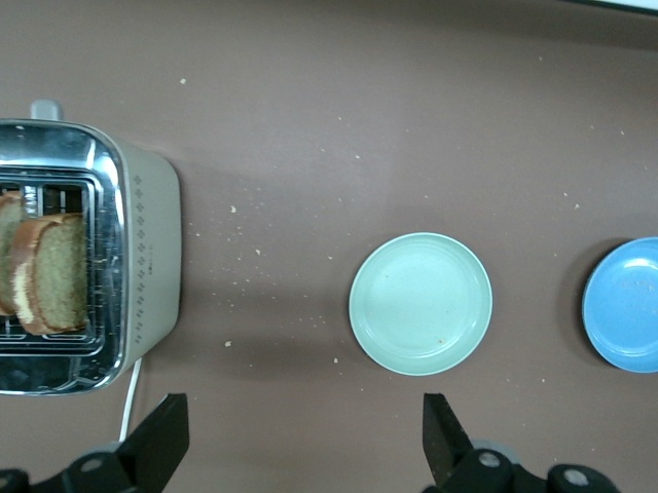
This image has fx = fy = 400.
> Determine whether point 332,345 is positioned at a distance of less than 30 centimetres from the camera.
Nope
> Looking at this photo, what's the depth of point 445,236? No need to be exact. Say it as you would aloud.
Fifty-four centimetres
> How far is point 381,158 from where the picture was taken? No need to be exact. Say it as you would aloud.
Fifty-four centimetres
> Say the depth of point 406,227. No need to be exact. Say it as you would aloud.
Fifty-six centimetres
